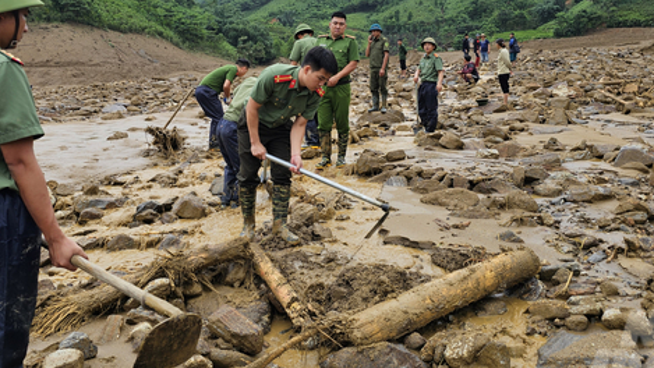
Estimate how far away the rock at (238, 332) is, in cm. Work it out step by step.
Edges: (210, 315), (261, 350)
Real size ≈ 35.4 cm
Apparent size = sqrt((261 - 210)^2 + (350 - 315)^2) = 62 px
Focal length ≈ 480 px
Depth = focal length * real size / apparent size = 480 * 35.4 / 62 = 274.1 cm
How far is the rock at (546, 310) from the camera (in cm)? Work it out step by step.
Edges: (527, 309), (569, 309)
Real size ≈ 25.6 cm
Apparent size = 569 - 527 = 42 px
Depth = focal length * real size / apparent size = 480 * 25.6 / 42 = 292.6 cm
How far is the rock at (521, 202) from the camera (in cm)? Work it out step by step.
Edges: (504, 199), (537, 203)
Real size ≈ 32.8 cm
Apparent size = sqrt((537 - 504)^2 + (203 - 199)^2) = 33 px
Depth = focal length * real size / apparent size = 480 * 32.8 / 33 = 477.1 cm
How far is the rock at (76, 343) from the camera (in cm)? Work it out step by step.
Edges: (60, 341), (96, 355)
Real size ≈ 20.8 cm
Apparent size = sqrt((96 - 60)^2 + (355 - 341)^2) = 39 px
Depth = focal length * real size / apparent size = 480 * 20.8 / 39 = 256.0 cm
